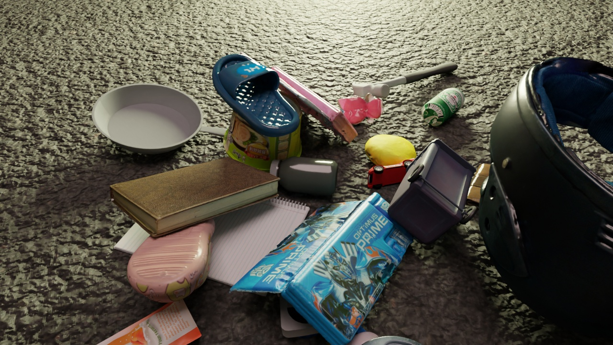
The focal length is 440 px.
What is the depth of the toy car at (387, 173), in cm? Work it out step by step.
Endpoints: (368, 170), (411, 162)
Actual size ≈ 7.5 cm
Size in the image = sqrt((411 - 368)^2 + (170 - 162)^2) = 44 px
Distance from the camera = focal length * actual size / size in the image = 440 * 7.5 / 44 = 75.0 cm
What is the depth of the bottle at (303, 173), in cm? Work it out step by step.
Endpoints: (269, 172), (336, 179)
Actual size ≈ 11.2 cm
Size in the image = sqrt((336 - 269)^2 + (179 - 172)^2) = 67 px
Distance from the camera = focal length * actual size / size in the image = 440 * 11.2 / 67 = 73.6 cm
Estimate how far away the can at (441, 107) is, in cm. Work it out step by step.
Endpoints: (424, 120), (462, 91)
Actual size ≈ 9.7 cm
Size in the image = sqrt((462 - 424)^2 + (120 - 91)^2) = 48 px
Distance from the camera = focal length * actual size / size in the image = 440 * 9.7 / 48 = 88.9 cm
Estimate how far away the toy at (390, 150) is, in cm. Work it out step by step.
Endpoints: (364, 150), (415, 150)
Actual size ≈ 9.3 cm
Size in the image = 415 - 364 = 51 px
Distance from the camera = focal length * actual size / size in the image = 440 * 9.3 / 51 = 80.2 cm
